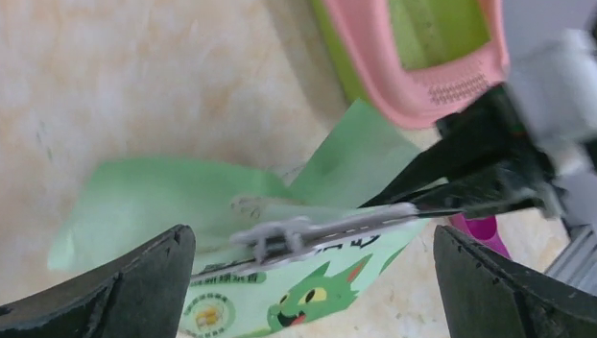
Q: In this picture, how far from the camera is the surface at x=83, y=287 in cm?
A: About 9.1 centimetres from the camera.
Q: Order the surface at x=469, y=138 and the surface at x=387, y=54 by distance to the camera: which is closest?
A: The surface at x=469, y=138 is the nearer one.
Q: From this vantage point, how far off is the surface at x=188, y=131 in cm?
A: I'd say 44.6 centimetres.
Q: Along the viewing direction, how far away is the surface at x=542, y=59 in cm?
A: Maybe 17.1 centimetres.
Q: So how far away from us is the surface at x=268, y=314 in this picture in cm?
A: Approximately 31.7 centimetres.
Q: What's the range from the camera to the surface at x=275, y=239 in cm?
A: About 22.9 centimetres.
